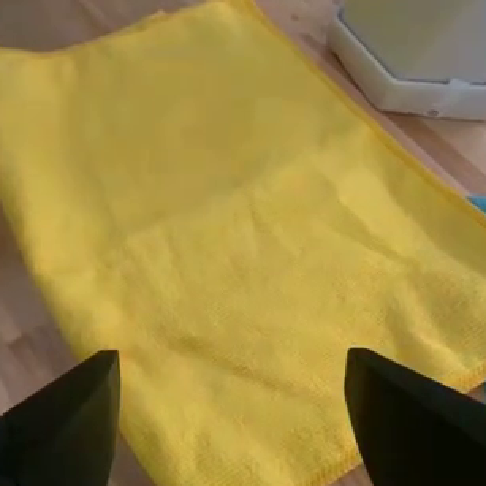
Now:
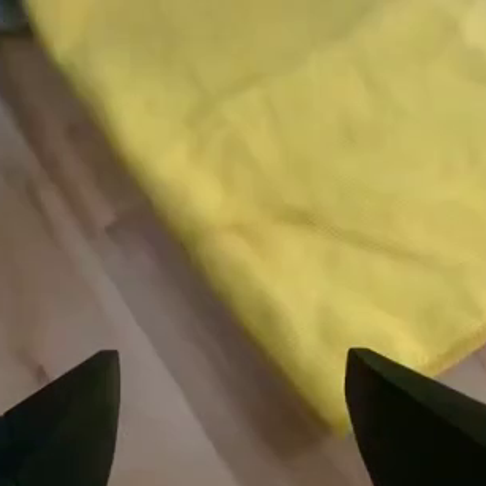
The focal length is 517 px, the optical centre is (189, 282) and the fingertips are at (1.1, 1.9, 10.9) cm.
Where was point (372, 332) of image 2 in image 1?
[246, 459]
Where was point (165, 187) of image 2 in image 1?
[71, 307]
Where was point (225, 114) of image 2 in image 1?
[131, 246]
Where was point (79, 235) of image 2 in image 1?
out of view
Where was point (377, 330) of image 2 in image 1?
[251, 457]
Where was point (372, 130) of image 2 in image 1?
[260, 271]
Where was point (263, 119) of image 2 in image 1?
[165, 254]
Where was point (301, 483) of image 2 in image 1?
out of view
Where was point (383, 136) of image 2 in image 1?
[269, 278]
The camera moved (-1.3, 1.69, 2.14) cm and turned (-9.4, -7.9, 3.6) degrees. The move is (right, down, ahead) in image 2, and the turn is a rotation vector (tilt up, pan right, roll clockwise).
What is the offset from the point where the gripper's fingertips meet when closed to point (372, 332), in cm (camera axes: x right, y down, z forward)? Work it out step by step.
Match in image 1: (246, 459)
Lens distortion: small
Corrected for the turn = (246, 459) rotated by (9.4, 7.9, -3.6) degrees = (324, 366)
Parallax in x = 324 - 372 = -48 px
Pixels from centre = 324 - 189 = 135 px
Depth = (focal length * move right - pixels from centre * move ahead) / parallax = (517 * (-1.3) - 135 * 2.14) / (-48) = (-672.1 - 288.9) / (-48) = -961 / (-48) = 20.0 cm
Right of the camera = (x - centre x) * depth / focal length = (372 - 189) * 20.0 / 517 = 7.1 cm
Down from the camera = (y - centre y) * depth / focal length = (332 - 282) * 20.0 / 517 = 1.9 cm
From the fingertips = (right, down, depth) - fingertips = (7.1, 1.9, 20.0) - (1.1, 1.9, 10.9) = (6.0, 0.0, 9.1) cm
Between the fingers? no
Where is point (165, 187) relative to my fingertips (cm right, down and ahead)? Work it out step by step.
Match in image 1: (71, 307)
Lens distortion: small
Corrected for the turn = (71, 307) rotated by (9.4, 7.9, -3.6) degrees = (143, 227)
Parallax in y = 227 - 187 = 40 px
Pixels from centre = 227 - 282 = -55 px
Depth = (focal length * move down - pixels from centre * move ahead) / parallax = (517 * 1.69 - (-55) * 2.14) / 40 = (873.73 - (-117.7)) / 40 = 991.43 / 40 = 24.8 cm
Right of the camera = (x - centre x) * depth / focal length = (165 - 189) * 24.8 / 517 = -1.2 cm
Down from the camera = (y - centre y) * depth / focal length = (187 - 282) * 24.8 / 517 = -4.6 cm
From the fingertips = (right, down, depth) - fingertips = (-1.2, -4.6, 24.8) - (1.1, 1.9, 10.9) = (-2.3, -6.5, 13.9) cm
Between the fingers? no
